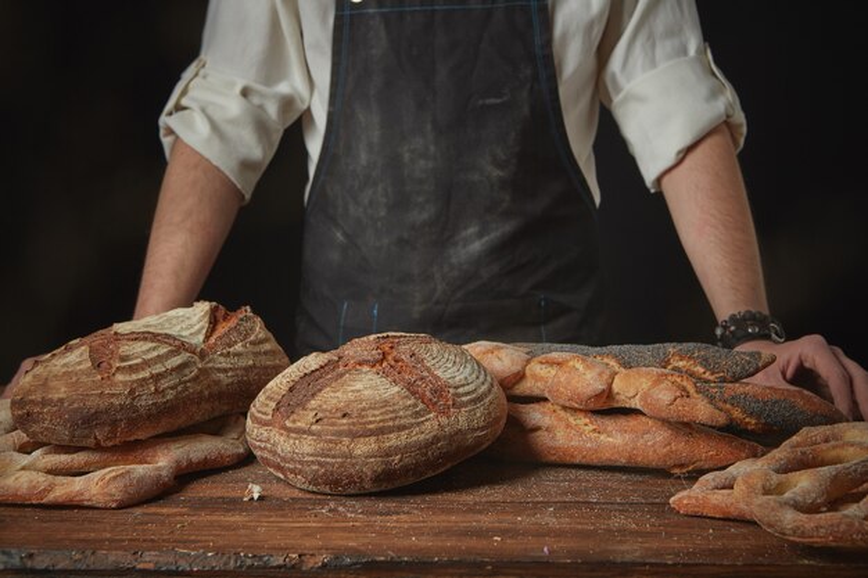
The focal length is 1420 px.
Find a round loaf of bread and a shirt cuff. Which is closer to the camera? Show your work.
Round loaf of bread: pixel (375, 413), depth ≈ 120.3 cm
Shirt cuff: pixel (675, 112), depth ≈ 172.2 cm
Depths: 120.3 < 172.2
Closer: round loaf of bread
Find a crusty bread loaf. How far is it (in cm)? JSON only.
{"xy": [657, 384], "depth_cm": 124.1}
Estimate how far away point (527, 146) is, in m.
1.801
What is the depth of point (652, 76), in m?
1.755
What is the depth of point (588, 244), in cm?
185.9
